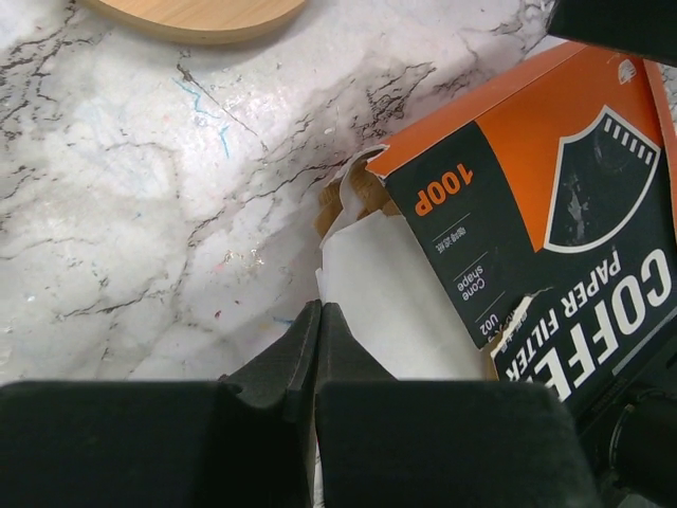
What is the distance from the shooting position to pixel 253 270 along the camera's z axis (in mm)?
170

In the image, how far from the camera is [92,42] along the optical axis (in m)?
0.140

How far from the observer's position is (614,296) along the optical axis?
0.181 m

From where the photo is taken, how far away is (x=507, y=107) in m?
0.146

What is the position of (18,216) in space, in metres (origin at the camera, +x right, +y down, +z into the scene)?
(-0.108, -0.014, 0.137)

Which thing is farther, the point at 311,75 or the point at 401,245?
the point at 311,75

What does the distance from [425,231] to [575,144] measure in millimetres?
75

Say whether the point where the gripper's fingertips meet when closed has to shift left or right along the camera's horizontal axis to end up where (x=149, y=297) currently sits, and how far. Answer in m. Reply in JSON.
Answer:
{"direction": "left", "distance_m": 0.066}

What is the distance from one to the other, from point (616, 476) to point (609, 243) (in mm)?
172

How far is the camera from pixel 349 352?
9.6 cm

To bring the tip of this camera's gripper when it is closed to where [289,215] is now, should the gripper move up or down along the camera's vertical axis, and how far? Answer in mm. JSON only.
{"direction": "up", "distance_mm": 37}

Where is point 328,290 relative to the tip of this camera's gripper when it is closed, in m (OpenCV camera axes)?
(0.002, -0.008, 0.001)

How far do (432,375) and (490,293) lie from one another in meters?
0.037

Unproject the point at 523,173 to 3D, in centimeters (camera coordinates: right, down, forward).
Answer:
(6.5, -3.1, 14.8)

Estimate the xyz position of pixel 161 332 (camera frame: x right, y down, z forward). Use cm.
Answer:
(-6.9, 2.8, 15.8)

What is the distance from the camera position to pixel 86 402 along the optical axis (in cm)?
3.2

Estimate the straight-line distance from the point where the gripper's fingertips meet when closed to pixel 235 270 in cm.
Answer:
4.3

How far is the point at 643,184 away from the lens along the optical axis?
177 mm

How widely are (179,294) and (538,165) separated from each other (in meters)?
0.143

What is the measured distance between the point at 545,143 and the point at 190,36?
12.9 cm

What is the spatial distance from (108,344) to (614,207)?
0.207m

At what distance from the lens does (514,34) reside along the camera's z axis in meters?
0.211

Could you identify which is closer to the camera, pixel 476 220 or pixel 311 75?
pixel 476 220

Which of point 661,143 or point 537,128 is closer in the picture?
point 537,128

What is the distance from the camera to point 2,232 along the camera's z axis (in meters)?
0.135
